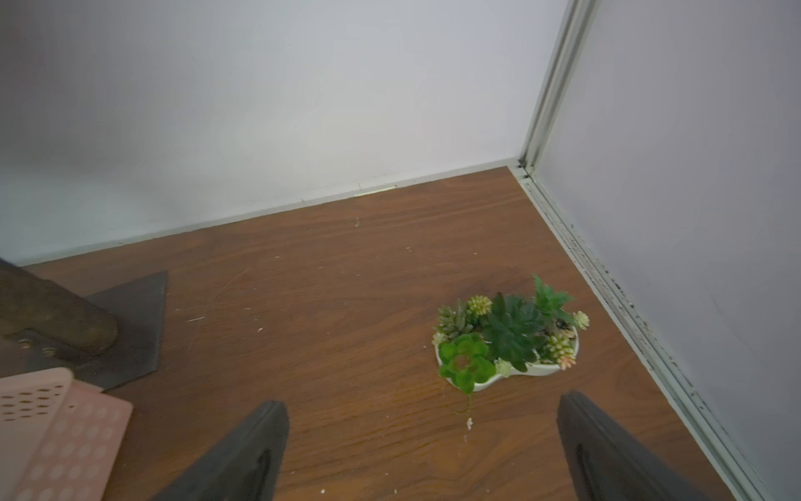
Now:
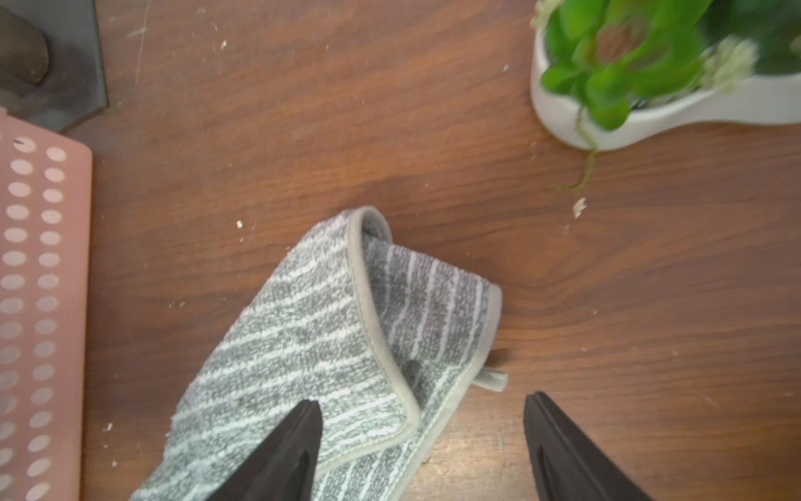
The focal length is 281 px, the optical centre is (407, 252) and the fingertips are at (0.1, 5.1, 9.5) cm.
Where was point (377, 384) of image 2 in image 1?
out of view
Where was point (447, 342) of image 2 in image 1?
out of view
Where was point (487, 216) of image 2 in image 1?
[423, 433]
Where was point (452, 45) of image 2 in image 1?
[397, 334]
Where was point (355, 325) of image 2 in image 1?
out of view
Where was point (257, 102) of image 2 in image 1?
[279, 367]
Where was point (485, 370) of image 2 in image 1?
out of view
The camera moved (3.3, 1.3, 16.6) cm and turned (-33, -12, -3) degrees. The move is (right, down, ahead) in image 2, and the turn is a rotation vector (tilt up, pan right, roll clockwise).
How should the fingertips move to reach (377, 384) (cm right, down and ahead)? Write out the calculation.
Same point in image 1: out of view, so can't triangulate
Depth ≈ 12.7 cm
Right of the camera ≈ -1.3 cm
Down from the camera ≈ 5.6 cm
From the fingertips = (right, down, depth) − fingertips = (-1.3, 5.6, 12.7) − (0.1, 5.1, 9.5) = (-1.4, 0.5, 3.2) cm
Between the fingers? no
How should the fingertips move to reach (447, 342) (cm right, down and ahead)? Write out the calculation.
Same point in image 1: out of view, so can't triangulate
Depth ≈ 13.4 cm
Right of the camera ≈ 1.9 cm
Down from the camera ≈ 4.0 cm
From the fingertips = (right, down, depth) − fingertips = (1.9, 4.0, 13.4) − (0.1, 5.1, 9.5) = (1.8, -1.1, 3.9) cm
Between the fingers? no
